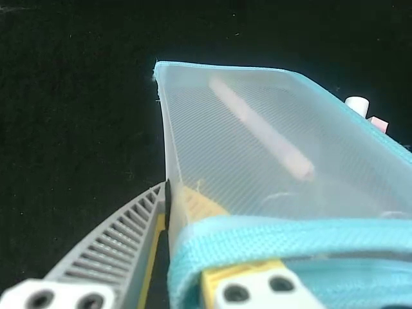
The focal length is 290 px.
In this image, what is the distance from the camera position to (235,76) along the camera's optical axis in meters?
0.284

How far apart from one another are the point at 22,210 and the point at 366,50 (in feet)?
1.272

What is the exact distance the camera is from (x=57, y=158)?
0.289m

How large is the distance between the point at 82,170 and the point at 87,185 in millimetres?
16

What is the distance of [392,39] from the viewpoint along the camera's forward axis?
0.328 metres

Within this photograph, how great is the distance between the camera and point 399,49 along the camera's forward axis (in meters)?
0.326

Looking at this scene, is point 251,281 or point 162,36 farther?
point 162,36

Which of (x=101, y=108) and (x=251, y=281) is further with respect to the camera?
(x=101, y=108)

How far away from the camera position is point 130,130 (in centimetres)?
29.8

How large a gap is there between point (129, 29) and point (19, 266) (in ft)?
0.838

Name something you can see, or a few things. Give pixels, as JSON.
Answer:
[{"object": "pale stick", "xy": [261, 128]}, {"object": "pouch", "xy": [258, 160]}]

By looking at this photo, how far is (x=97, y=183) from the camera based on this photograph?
11.21 inches

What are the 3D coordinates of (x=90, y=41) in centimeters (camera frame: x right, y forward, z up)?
(-11.6, 31.6, 11.7)

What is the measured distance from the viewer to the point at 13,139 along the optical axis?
287 millimetres

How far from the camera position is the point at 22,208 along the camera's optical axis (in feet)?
0.894

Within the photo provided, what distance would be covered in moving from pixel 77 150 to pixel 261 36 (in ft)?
0.747

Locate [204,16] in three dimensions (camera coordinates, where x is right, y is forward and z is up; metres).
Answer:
(0.006, 0.326, 0.149)
